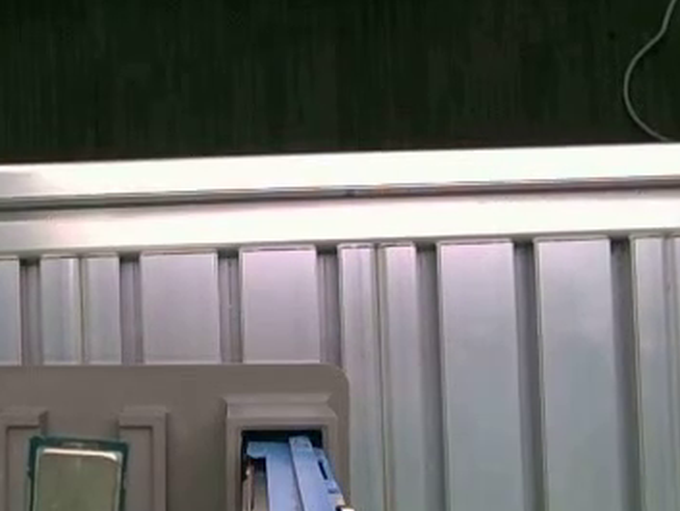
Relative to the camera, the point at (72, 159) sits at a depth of 109.0 centimetres.
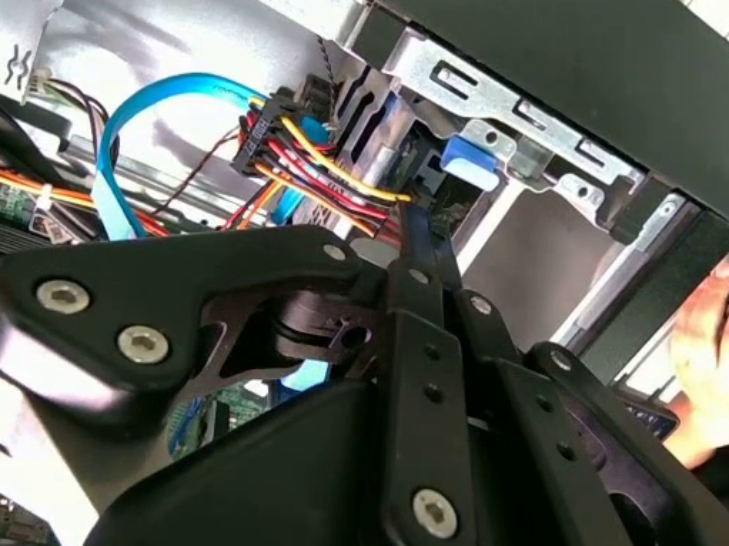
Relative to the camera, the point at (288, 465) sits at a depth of 7.0 centimetres.
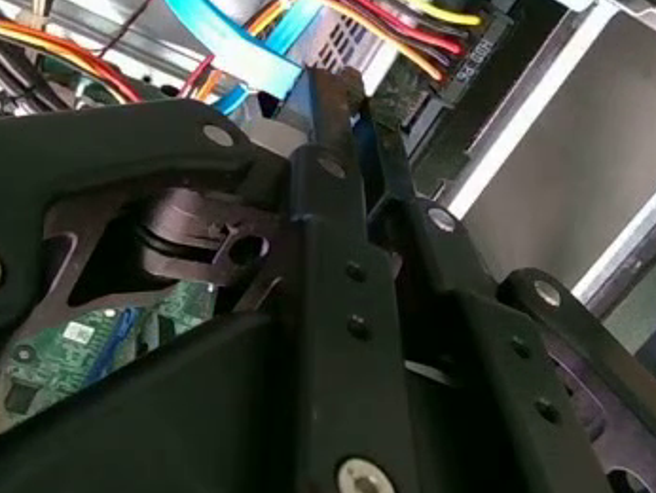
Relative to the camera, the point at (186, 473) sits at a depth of 6.8 centimetres.
